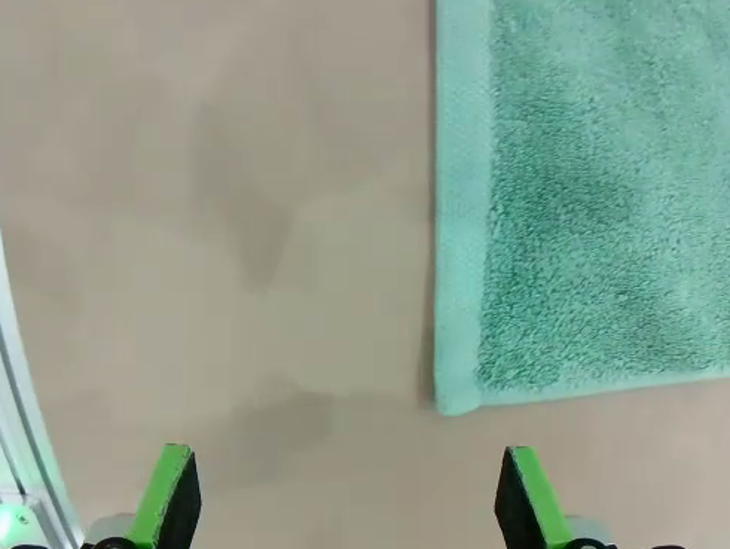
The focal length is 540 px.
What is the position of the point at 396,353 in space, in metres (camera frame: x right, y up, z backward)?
(0.011, -0.029, -0.195)

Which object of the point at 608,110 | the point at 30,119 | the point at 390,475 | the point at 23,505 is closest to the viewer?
the point at 30,119

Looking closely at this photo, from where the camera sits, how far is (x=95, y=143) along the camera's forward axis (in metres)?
0.16

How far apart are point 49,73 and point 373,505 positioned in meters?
0.21

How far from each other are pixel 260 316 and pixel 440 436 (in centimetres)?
8.7

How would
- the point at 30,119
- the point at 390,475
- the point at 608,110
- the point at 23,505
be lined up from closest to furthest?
the point at 30,119 < the point at 608,110 < the point at 390,475 < the point at 23,505

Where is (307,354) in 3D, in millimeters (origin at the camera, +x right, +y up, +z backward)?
(-21, -29, -191)

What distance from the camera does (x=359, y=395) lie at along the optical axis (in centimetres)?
19.9

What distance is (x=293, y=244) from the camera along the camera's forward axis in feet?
0.59

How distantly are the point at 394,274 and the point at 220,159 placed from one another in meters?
0.07

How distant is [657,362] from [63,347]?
245 millimetres

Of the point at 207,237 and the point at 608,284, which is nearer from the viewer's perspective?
the point at 207,237

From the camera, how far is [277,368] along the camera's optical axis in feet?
0.63

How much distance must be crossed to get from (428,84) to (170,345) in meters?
0.13

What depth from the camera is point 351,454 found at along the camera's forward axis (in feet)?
0.68

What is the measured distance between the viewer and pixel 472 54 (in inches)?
6.60

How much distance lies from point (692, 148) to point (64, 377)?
0.26 m

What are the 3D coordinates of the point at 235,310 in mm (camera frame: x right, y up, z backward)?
(-45, -12, -183)

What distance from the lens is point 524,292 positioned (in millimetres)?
193

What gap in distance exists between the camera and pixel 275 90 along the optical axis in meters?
0.17

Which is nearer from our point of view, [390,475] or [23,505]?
[390,475]

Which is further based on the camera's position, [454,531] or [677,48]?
[454,531]

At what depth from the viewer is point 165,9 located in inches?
6.00
